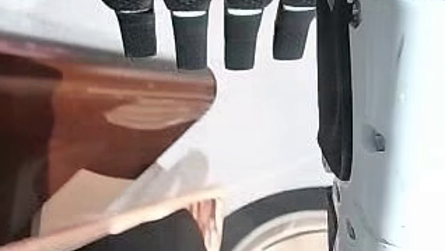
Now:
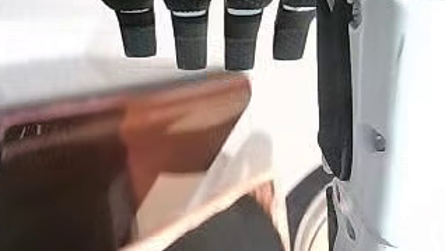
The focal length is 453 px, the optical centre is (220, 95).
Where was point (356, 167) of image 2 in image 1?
on the gripper
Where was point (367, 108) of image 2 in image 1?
on the gripper
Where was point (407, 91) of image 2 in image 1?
on the gripper
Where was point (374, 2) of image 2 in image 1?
on the gripper
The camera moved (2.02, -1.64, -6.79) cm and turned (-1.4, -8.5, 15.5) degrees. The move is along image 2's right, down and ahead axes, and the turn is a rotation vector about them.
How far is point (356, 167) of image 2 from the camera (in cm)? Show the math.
Match in image 1: it moves with the camera, so can't triangulate
Estimated depth ≈ 7.5 cm
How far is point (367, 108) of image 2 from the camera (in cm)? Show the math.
Match in image 1: it moves with the camera, so can't triangulate
Estimated depth ≈ 6.8 cm
